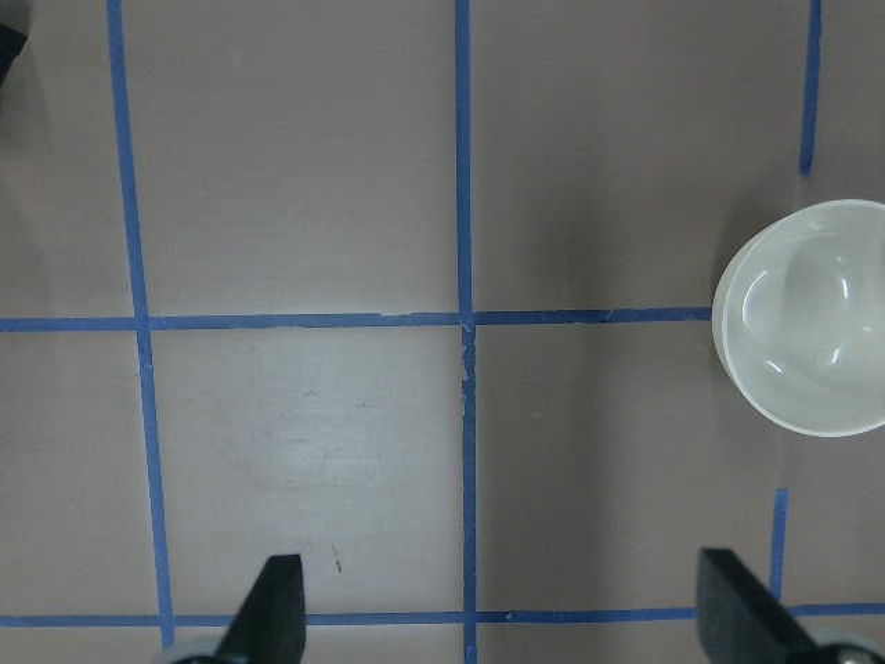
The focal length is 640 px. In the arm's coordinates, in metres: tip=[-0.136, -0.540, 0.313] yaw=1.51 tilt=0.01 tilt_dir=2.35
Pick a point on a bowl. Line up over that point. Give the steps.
Bowl: at (799, 293)
Spot straight below the gripper: (463, 366)
Offset right in the picture: about 0.244 m
Offset up in the picture: about 0.050 m
Picture right, in the arm's axes = (cos(yaw), sin(yaw)) = (cos(1.51), sin(1.51)) = (0.061, 0.998)
Picture up, in the arm's axes = (-sin(yaw), cos(yaw)) = (-0.998, 0.061)
Move = offset right * picture right + offset up * picture up = 0.244 * (0.061, 0.998) + 0.050 * (-0.998, 0.061) = (-0.035, 0.247) m
Goal = tip + move = (-0.136, -0.540) + (-0.035, 0.247) = (-0.171, -0.293) m
Length of the move = sqrt((-0.035)^2 + 0.247^2) = 0.249 m
Lined up already (within 0.02 m)? 0.249 >= 0.02, so no
